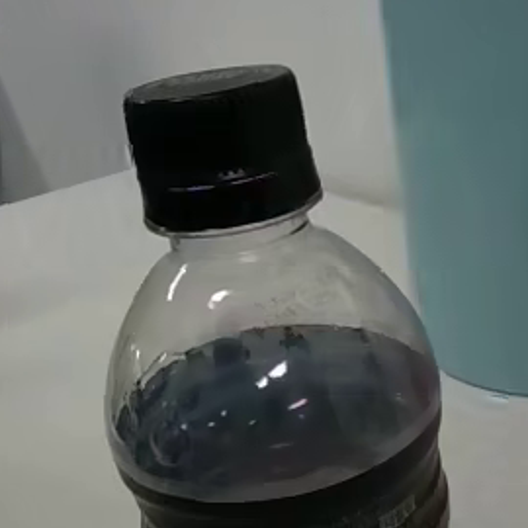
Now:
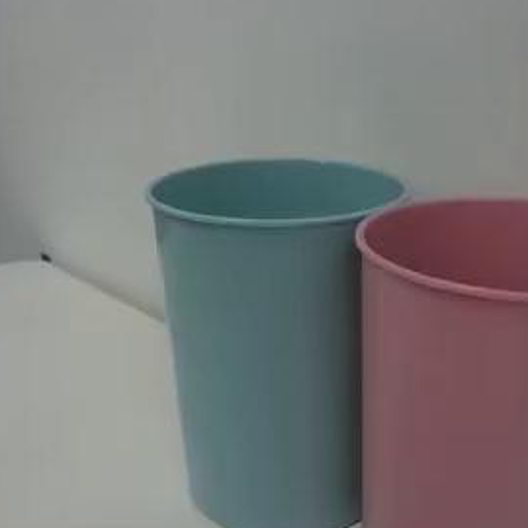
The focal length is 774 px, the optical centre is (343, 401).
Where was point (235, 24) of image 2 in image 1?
out of view
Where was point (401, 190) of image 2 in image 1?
out of view
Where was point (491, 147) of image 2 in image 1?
out of view
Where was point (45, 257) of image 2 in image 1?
hidden
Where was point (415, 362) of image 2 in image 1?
out of view
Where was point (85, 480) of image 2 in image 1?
hidden
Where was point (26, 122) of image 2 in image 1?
out of view
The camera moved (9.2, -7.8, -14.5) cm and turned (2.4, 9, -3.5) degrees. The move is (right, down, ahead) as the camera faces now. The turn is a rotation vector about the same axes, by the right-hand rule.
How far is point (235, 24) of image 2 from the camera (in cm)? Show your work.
In image 1: out of view, so can't triangulate
Estimated depth ≈ 61.2 cm
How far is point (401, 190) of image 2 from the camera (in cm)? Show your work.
In image 1: out of view, so can't triangulate
Estimated depth ≈ 50.5 cm
